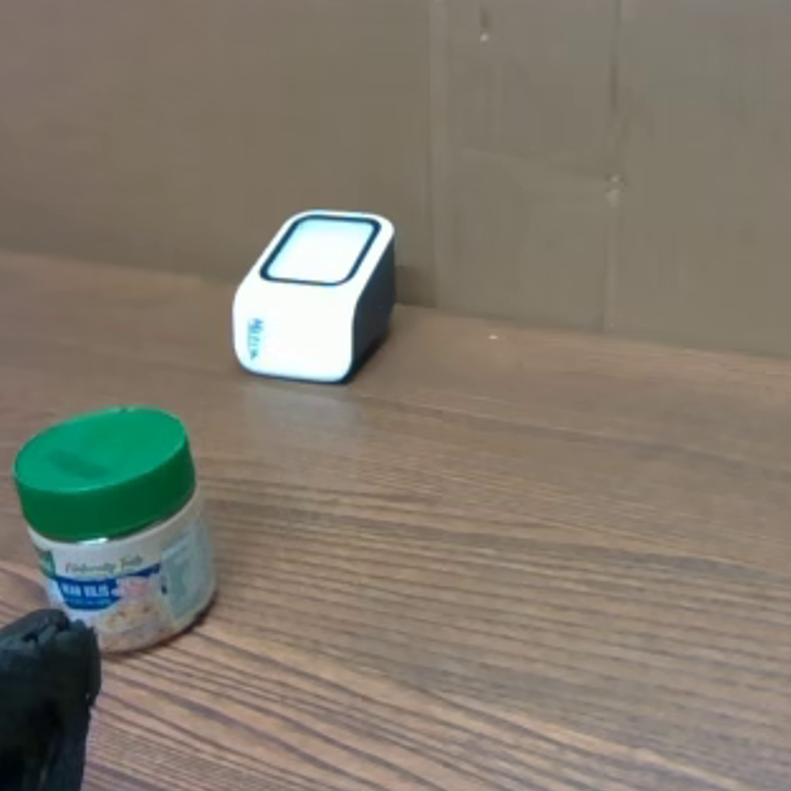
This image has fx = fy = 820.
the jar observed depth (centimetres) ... 31.7
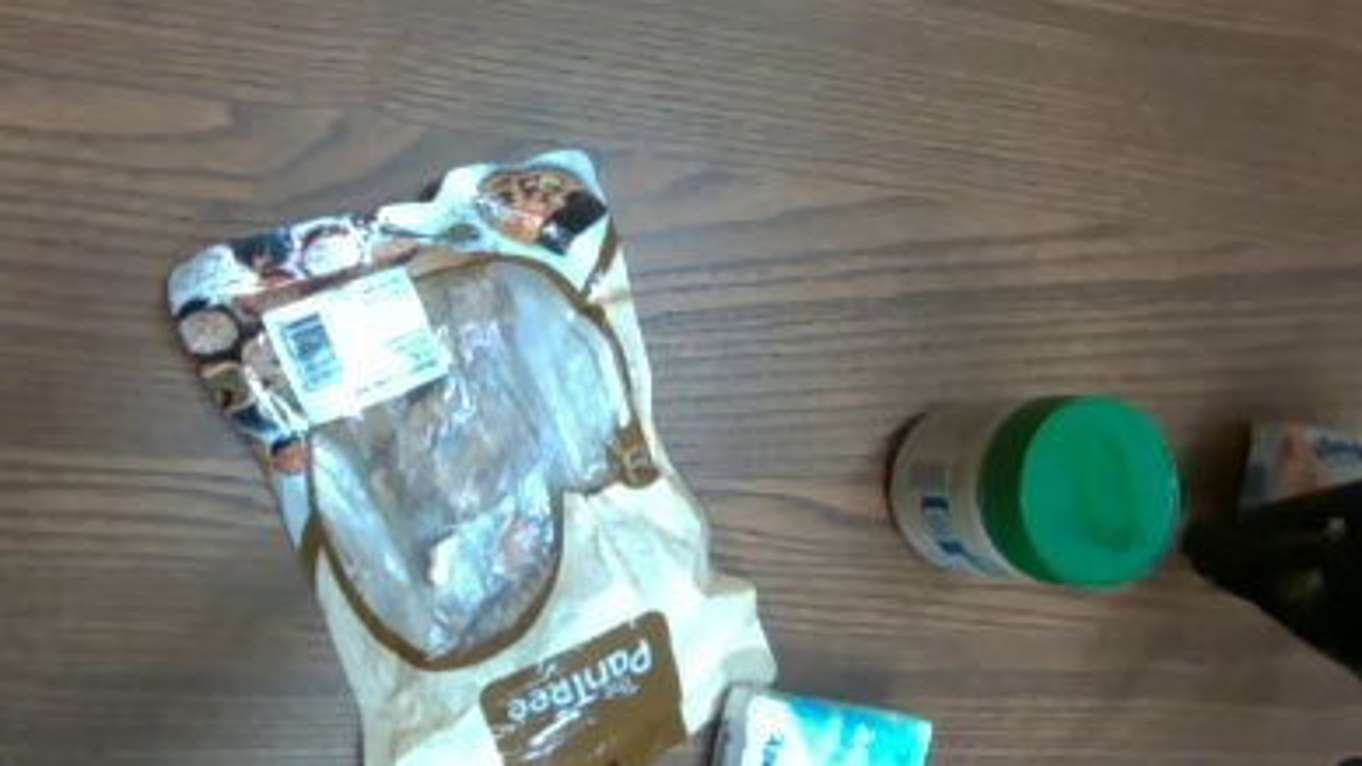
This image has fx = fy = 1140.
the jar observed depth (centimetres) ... 37.4
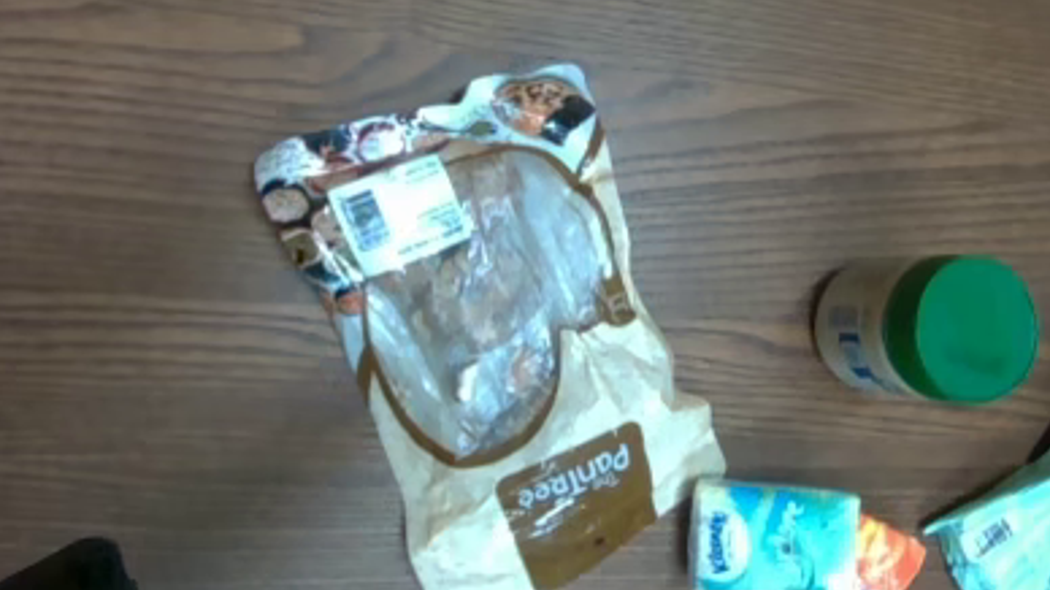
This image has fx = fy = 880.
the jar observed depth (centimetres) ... 37.4
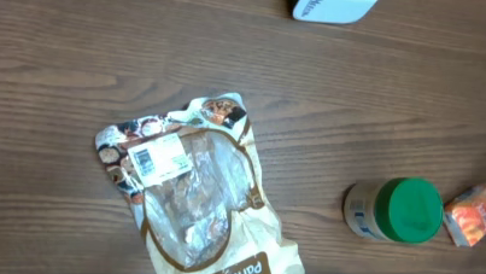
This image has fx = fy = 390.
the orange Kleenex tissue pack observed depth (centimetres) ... 47.2
